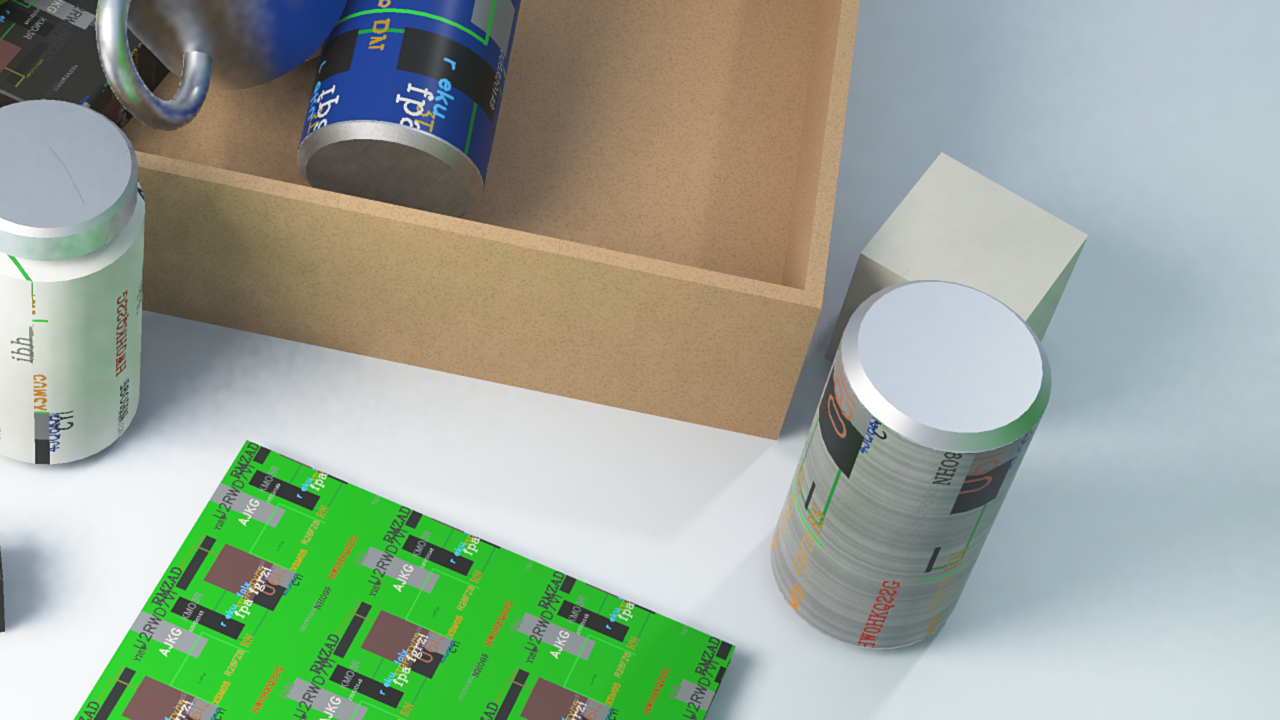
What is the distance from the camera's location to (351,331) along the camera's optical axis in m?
0.971

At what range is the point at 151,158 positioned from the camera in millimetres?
922

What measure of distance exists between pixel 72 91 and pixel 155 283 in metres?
0.077

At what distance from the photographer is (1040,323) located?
1.001 metres

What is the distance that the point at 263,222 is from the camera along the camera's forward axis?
932 mm

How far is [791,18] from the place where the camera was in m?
1.110

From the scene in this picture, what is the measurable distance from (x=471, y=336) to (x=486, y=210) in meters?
0.077

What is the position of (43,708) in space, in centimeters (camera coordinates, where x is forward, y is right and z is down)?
(87.8, -18.6, 10.9)

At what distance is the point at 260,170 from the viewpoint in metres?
1.020

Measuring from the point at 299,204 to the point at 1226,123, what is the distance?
39.7cm

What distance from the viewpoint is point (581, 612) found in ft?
3.017

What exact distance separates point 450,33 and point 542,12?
0.117 meters

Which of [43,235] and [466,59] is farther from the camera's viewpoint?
[466,59]

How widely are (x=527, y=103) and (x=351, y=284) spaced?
0.142 metres

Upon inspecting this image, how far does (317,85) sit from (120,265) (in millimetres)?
144

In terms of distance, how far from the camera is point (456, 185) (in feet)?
3.207

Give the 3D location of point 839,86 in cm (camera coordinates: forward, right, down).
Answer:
(99.1, 7.0, -9.6)

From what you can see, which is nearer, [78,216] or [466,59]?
[78,216]

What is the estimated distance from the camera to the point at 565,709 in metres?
0.897

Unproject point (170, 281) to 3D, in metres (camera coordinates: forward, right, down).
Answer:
(0.963, -0.160, -0.027)
